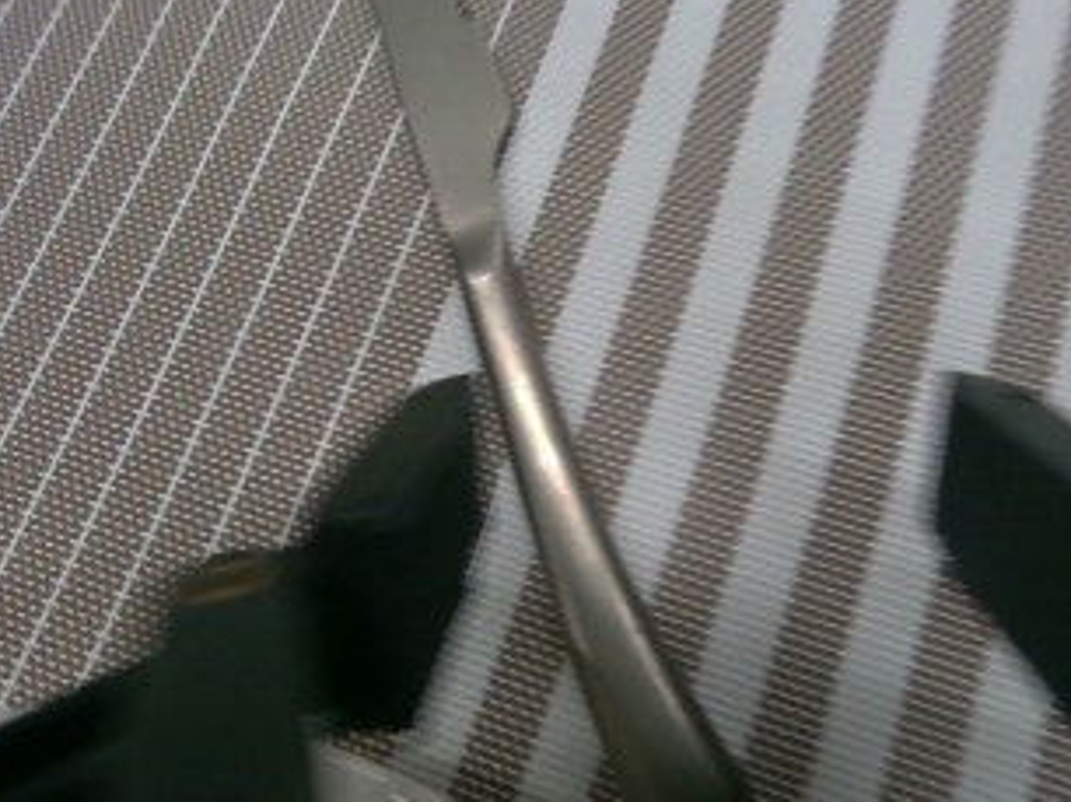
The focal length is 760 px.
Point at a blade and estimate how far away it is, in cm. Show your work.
Location: (453, 92)
Endpoints: (402, 105), (495, 74)
Apparent size = √((495 - 402)² + (105 - 74)²) = 98 px
Real size ≈ 2.1 cm
Depth = focal length × real size / apparent size = 760 × 2.1 / 98 = 16.3 cm
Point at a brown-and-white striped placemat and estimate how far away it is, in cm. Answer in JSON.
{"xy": [880, 173], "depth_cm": 15.3}
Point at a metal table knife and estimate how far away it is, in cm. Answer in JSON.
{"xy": [673, 765], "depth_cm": 12.7}
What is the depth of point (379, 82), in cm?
16.6
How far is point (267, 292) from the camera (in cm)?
15.6
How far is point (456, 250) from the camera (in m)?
0.152
